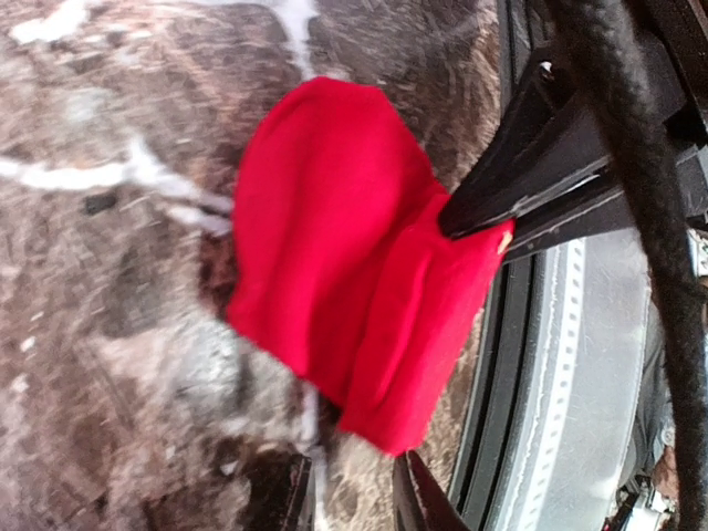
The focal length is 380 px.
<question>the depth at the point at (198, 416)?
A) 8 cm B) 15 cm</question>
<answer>A</answer>
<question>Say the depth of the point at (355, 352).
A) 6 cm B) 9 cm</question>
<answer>B</answer>
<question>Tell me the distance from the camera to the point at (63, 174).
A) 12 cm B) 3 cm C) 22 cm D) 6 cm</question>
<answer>D</answer>
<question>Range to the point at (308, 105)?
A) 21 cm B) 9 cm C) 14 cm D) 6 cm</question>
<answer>B</answer>
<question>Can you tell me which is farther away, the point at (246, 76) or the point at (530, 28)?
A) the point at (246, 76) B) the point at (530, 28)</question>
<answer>B</answer>
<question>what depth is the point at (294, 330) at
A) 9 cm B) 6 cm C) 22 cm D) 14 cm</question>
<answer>A</answer>
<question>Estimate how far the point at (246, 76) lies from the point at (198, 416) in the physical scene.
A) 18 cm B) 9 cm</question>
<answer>B</answer>
